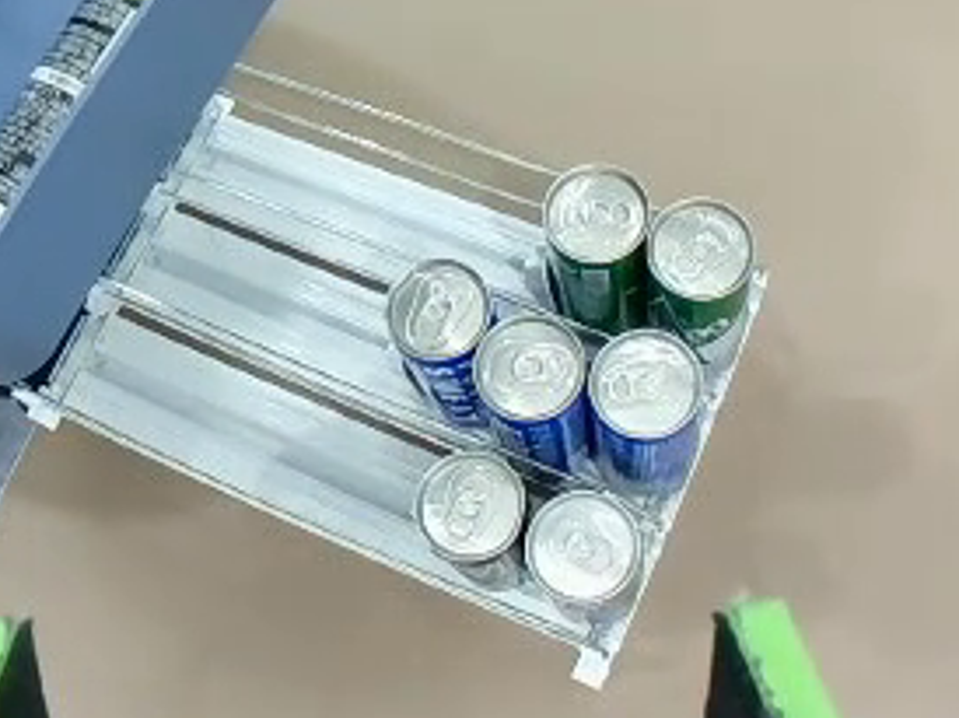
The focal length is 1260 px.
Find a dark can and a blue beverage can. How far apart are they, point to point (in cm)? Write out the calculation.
Dark can: at (439, 302), depth ≈ 59.4 cm
Blue beverage can: at (533, 355), depth ≈ 57.2 cm
Offset in the image plane ≈ 4.8 cm
Depth offset = 59.4 - 57.2 = 2.2 cm
Distance = √(offset in the image plane² + depth offset²) = √(4.8² + 2.2²) = 5.3 cm
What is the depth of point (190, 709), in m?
0.674
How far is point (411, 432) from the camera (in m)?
0.711
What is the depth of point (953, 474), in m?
0.646
